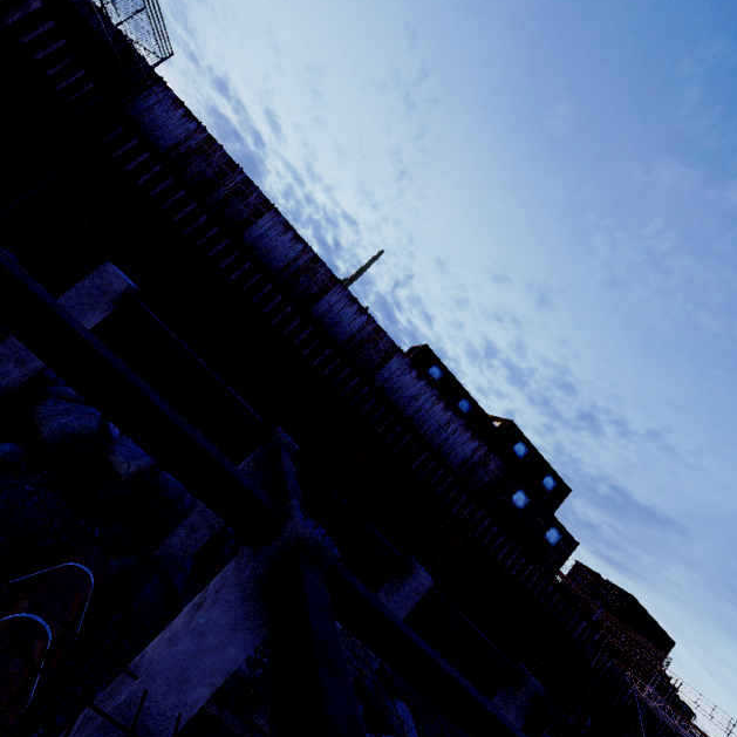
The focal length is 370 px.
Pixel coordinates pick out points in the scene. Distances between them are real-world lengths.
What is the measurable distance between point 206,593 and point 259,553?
0.81 metres

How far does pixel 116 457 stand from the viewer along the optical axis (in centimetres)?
829

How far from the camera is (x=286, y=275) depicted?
1551 cm

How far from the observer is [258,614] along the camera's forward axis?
3.66 m

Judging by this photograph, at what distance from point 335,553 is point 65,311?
353 cm

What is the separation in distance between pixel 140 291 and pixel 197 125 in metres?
7.49

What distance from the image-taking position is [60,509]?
7.36 metres

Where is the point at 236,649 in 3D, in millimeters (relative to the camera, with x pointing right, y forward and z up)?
(-1278, 3611, -2709)

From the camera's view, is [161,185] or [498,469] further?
[498,469]

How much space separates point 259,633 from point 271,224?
14722 mm

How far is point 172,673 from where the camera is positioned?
3466 mm

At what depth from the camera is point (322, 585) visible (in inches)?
129

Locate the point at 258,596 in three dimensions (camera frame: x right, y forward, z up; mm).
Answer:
(-1077, 3658, -2229)

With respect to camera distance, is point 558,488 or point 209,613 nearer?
point 209,613

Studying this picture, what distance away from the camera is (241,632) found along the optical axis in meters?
3.62

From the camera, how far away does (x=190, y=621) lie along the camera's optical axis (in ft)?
12.0

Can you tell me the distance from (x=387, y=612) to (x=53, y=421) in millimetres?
7836

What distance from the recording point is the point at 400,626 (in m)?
4.26

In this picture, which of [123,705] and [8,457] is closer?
[123,705]

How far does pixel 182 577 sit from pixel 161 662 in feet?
20.1

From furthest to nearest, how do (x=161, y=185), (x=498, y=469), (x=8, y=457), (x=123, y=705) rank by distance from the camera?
(x=498, y=469), (x=161, y=185), (x=8, y=457), (x=123, y=705)

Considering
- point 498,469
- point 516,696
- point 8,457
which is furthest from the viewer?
point 498,469

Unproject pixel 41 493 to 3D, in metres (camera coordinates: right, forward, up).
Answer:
(-6.35, 7.23, -2.43)
